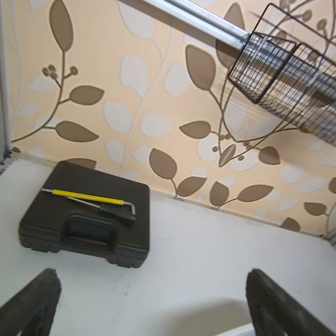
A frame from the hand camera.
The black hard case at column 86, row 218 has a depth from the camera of 37.0cm.
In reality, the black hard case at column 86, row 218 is 22.5cm wide.
